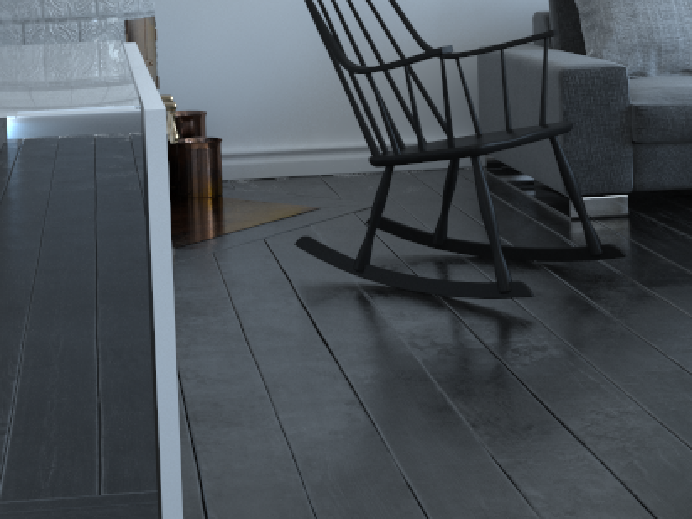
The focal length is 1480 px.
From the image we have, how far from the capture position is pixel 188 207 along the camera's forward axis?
5171 mm

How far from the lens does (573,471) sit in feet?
8.75

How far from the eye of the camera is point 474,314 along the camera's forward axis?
3.68m

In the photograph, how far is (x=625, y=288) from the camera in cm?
392

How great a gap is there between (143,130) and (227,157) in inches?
155

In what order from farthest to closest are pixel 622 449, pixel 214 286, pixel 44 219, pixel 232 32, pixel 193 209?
1. pixel 232 32
2. pixel 193 209
3. pixel 214 286
4. pixel 622 449
5. pixel 44 219

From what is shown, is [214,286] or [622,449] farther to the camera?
[214,286]

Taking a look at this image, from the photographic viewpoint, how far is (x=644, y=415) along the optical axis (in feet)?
9.65

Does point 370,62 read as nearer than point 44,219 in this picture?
No

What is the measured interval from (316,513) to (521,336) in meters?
1.11

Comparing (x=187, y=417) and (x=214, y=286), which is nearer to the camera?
(x=187, y=417)

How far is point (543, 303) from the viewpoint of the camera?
3782 millimetres

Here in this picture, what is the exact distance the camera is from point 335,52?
12.9 ft

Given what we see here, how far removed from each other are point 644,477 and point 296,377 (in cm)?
84

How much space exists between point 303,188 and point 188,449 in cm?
278

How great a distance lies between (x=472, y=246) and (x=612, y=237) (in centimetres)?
48

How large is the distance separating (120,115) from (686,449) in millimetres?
1452

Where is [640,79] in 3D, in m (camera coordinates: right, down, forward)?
(1.00, -0.61, 5.12)

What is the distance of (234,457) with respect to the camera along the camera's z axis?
274 cm

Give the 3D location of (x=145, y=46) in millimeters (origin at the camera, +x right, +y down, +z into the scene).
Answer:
(-697, -733, 5104)

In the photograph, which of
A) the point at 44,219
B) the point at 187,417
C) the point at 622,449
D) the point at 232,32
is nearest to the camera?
the point at 44,219

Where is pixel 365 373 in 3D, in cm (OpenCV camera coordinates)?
(4, 23, 323)

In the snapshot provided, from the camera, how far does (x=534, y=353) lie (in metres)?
3.36
